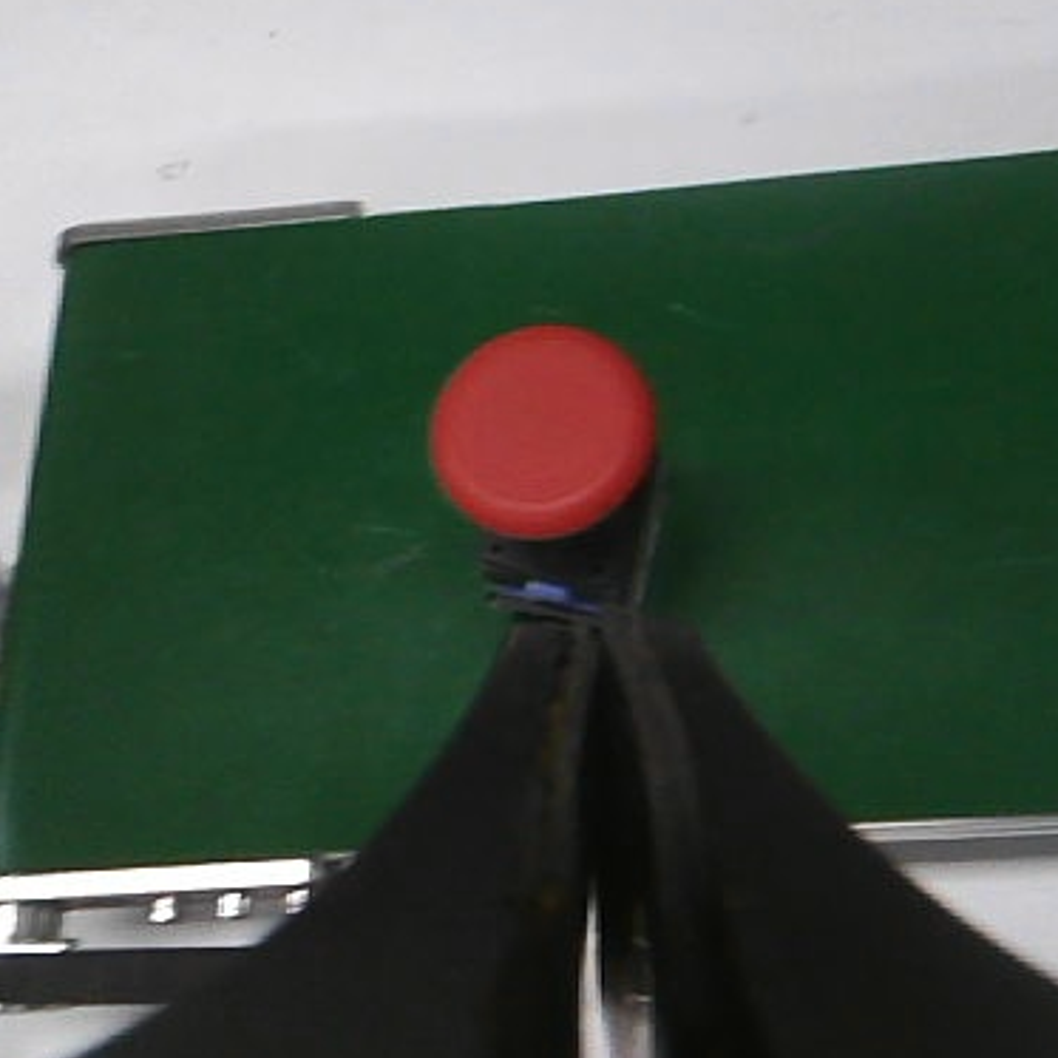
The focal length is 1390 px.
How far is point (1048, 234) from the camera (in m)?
0.314
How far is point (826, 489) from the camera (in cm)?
29.9
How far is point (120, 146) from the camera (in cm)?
44.3
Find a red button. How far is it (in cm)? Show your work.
Pixel: (546, 415)
Endpoints: (463, 511), (621, 352)
Apparent size = √((621 - 463)² + (511 - 352)²) = 224 px
True size ≈ 3.9 cm
Depth = focal length · true size / apparent size = 1390 · 3.9 / 224 = 24.2 cm
